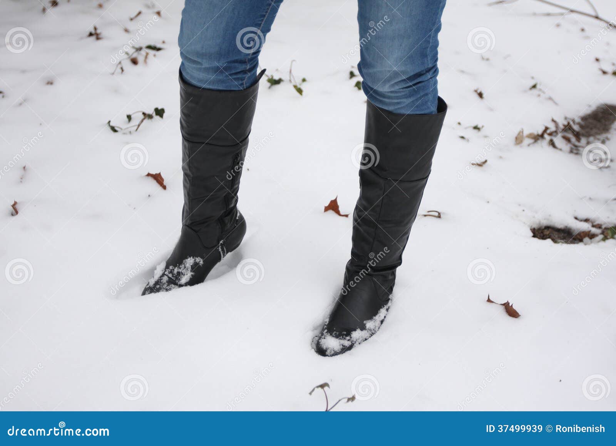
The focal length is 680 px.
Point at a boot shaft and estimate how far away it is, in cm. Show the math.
Location: (213, 155)
Edge pixels: (207, 245), (218, 91)
Size in the image = sqrt((218 - 207)^2 + (245 - 91)^2) = 154 px
Actual size: about 26.3 cm
Distance = focal length * actual size / size in the image = 680 * 26.3 / 154 = 116.1 cm
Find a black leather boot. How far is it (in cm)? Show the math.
Location: (381, 221)
Edge pixels: (344, 351), (439, 99)
Size in the image = sqrt((439 - 344)^2 + (351 - 99)^2) = 269 px
Actual size: about 45.2 cm
Distance = focal length * actual size / size in the image = 680 * 45.2 / 269 = 114.3 cm
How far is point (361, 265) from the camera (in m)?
1.203
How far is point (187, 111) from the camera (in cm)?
111.7
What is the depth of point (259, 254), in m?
1.330
